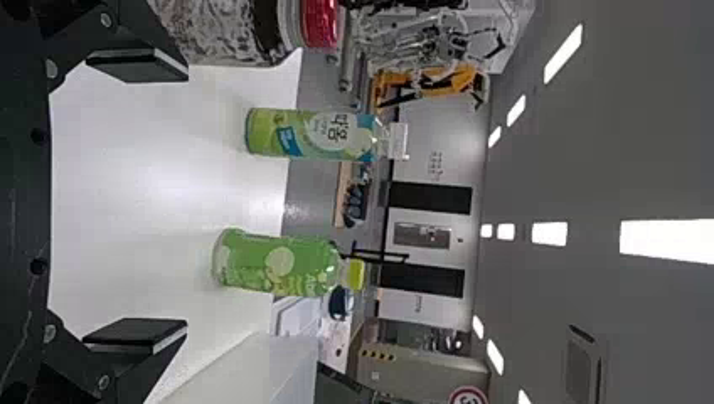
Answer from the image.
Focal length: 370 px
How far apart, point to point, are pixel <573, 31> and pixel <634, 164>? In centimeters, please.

259.4

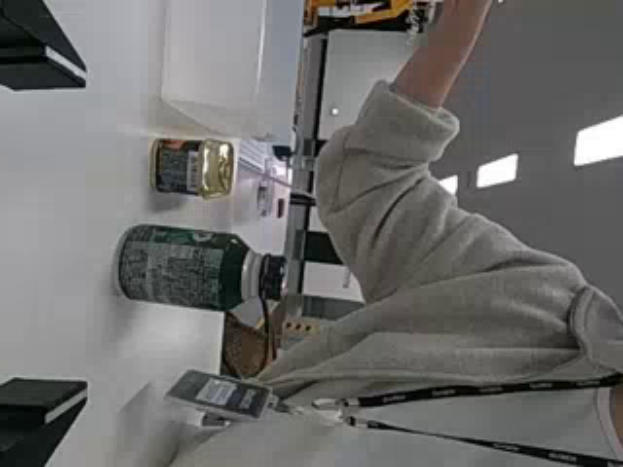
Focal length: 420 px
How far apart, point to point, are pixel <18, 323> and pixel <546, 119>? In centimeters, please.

441.4

